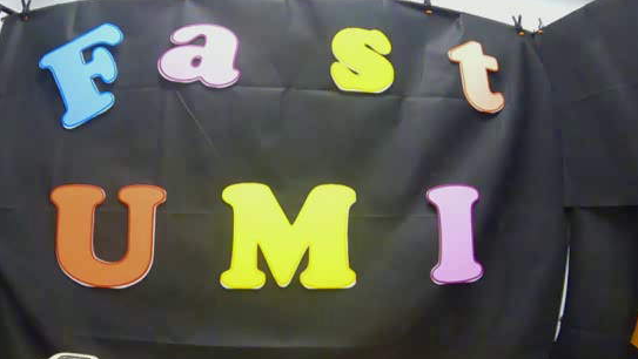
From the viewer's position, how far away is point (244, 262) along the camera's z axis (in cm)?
83.3

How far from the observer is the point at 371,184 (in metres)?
0.935

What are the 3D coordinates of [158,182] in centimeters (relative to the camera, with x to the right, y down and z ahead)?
(-37.1, 0.1, 81.6)

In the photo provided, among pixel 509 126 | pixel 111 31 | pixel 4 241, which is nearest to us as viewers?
pixel 4 241

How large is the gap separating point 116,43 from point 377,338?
3.574 feet

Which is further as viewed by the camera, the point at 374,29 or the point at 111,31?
the point at 374,29

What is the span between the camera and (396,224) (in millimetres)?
919

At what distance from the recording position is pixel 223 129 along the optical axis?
871mm

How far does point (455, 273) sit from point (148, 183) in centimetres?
80.2

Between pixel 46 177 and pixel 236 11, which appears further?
pixel 236 11

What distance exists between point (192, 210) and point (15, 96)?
2.051 feet

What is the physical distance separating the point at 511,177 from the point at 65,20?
1350mm

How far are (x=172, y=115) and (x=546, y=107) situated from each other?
3.485 feet

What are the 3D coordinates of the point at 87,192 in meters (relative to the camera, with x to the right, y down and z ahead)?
(-0.543, 0.021, 0.768)

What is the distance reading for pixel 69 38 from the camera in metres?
0.810

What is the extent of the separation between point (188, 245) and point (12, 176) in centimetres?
51.7

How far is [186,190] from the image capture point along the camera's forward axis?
829 mm

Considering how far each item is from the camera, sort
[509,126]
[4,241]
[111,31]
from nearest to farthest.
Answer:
[4,241], [111,31], [509,126]

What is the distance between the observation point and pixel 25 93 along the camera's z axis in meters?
0.759

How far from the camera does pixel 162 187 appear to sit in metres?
0.816

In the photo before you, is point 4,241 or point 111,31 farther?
point 111,31

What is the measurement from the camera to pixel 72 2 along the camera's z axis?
2.733 feet

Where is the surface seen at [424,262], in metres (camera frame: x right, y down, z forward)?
(0.271, 0.223, 0.897)
